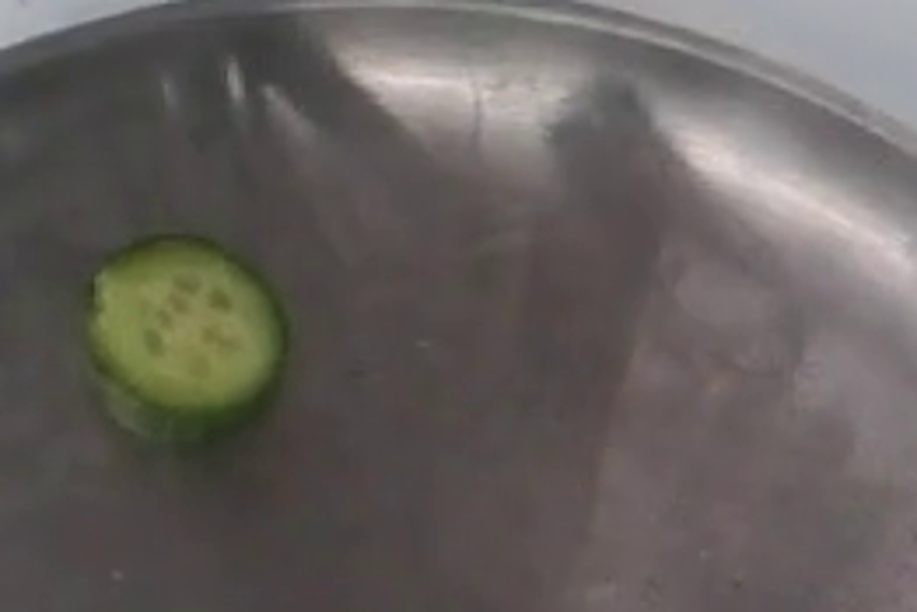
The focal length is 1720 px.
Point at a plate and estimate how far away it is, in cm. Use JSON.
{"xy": [911, 379], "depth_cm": 26.3}
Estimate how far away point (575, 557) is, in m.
0.24
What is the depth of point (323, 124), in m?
0.25
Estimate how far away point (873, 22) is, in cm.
28.5
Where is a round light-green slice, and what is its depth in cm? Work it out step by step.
Location: (183, 340)
Endpoints: (185, 239), (185, 445)
Apparent size = 445 - 239 = 206 px
Physical size ≈ 2.7 cm
Distance = focal length * physical size / apparent size = 1720 * 2.7 / 206 = 22.5 cm
